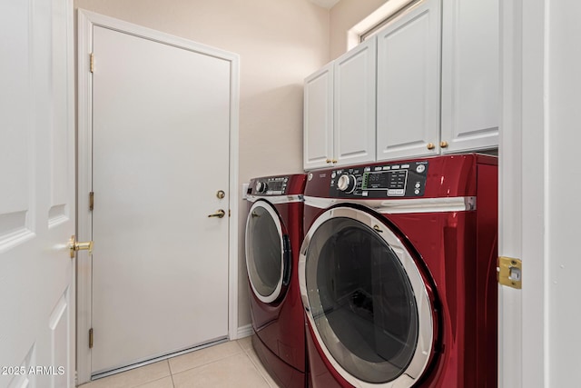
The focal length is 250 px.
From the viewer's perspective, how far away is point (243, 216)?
2.00 meters

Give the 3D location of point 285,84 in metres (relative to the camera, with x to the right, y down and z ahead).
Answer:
(-0.04, -0.94, 2.18)

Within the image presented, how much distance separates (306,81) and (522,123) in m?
1.92

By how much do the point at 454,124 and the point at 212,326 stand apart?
200 centimetres

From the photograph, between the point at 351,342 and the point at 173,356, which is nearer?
the point at 351,342

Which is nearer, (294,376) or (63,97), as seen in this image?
(63,97)

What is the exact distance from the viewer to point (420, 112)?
4.36 ft

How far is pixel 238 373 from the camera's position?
1.57 m

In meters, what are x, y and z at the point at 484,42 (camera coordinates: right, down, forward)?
(0.84, -0.66, 1.10)

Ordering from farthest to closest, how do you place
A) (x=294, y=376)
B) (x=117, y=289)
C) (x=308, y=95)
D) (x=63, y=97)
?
(x=308, y=95)
(x=117, y=289)
(x=294, y=376)
(x=63, y=97)

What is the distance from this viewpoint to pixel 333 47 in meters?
2.39

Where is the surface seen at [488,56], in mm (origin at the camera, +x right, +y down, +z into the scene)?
(849, -587, 1082)

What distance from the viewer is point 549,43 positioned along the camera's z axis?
406 millimetres

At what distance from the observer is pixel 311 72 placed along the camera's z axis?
7.65ft

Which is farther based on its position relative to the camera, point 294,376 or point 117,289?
point 117,289

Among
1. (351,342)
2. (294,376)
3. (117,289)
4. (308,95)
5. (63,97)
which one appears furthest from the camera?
(308,95)

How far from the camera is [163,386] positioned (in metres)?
1.46

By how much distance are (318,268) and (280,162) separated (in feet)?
3.98

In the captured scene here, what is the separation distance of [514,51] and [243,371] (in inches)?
75.1

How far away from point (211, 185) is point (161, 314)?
0.93 meters

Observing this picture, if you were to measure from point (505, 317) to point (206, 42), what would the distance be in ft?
7.16

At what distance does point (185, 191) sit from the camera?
1.77 metres

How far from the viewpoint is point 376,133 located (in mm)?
1562
